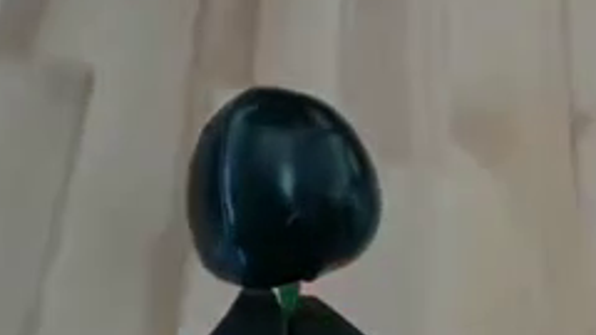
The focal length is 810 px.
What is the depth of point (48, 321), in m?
0.247
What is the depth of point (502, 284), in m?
0.263
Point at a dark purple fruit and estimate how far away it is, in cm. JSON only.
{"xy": [284, 189], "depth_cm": 9.2}
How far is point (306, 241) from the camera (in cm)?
9.2
